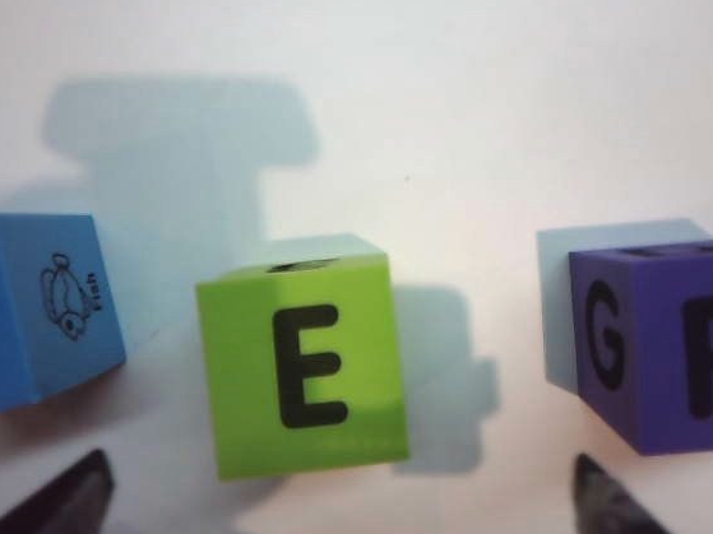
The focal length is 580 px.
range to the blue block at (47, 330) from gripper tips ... 105 mm
